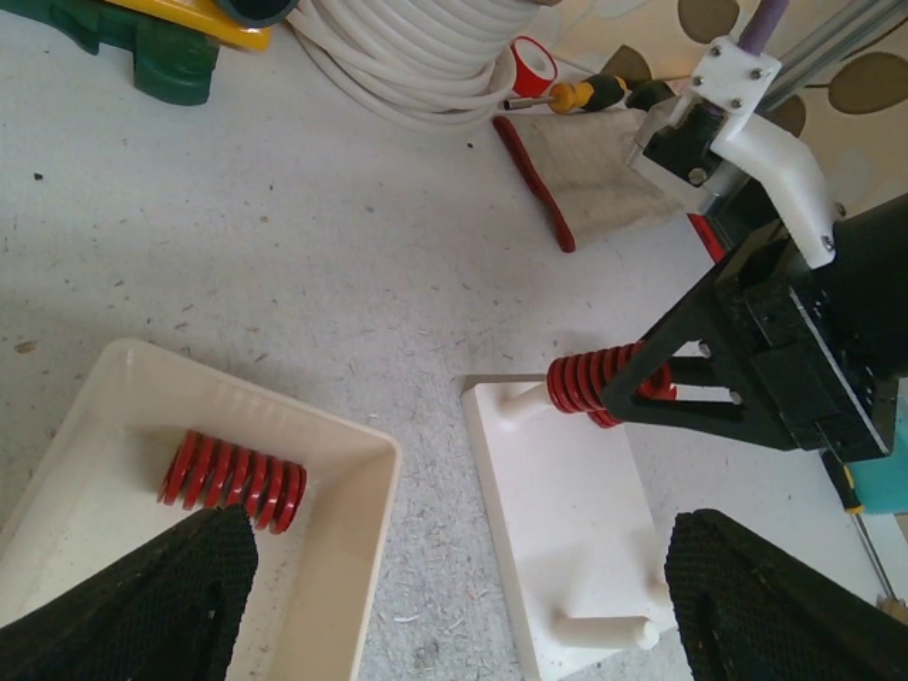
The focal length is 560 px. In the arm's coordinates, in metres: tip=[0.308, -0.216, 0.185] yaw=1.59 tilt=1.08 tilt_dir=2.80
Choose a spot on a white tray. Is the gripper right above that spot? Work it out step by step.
White tray: at (90, 510)
Going straight down, the gripper lands at: (233, 613)
Gap right in the picture ≈ -0.061 m
Gap up in the picture ≈ 0.032 m
Picture right, in the arm's axes = (cos(yaw), sin(yaw)) = (cos(1.59), sin(1.59)) = (-0.019, 1.000)
Picture up, in the arm's axes = (-sin(yaw), cos(yaw)) = (-1.000, -0.019)
Move = gap right · picture right + gap up · picture up = -0.061 · (-0.019, 1.000) + 0.032 · (-1.000, -0.019) = (-0.031, -0.062) m
Goal = tip + move = (0.308, -0.216) + (-0.031, -0.062) = (0.277, -0.278) m
Length of the move = √((-0.031)² + (-0.062)²) = 0.069 m
Lined up (within 0.02 m)? 0.069 ≥ 0.02, so no
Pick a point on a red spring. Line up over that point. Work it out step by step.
Red spring: at (213, 471)
Going straight down, the gripper lands at: (233, 613)
Gap right in the picture ≈ -0.024 m
Gap up in the picture ≈ 0.046 m
Picture right, in the arm's axes = (cos(yaw), sin(yaw)) = (cos(1.59), sin(1.59)) = (-0.019, 1.000)
Picture up, in the arm's axes = (-sin(yaw), cos(yaw)) = (-1.000, -0.019)
Move = gap right · picture right + gap up · picture up = -0.024 · (-0.019, 1.000) + 0.046 · (-1.000, -0.019) = (-0.046, -0.025) m
Goal = tip + move = (0.308, -0.216) + (-0.046, -0.025) = (0.262, -0.241) m
Length of the move = √((-0.046)² + (-0.025)²) = 0.052 m
Lined up already (within 0.02 m)? 0.052 ≥ 0.02, so no
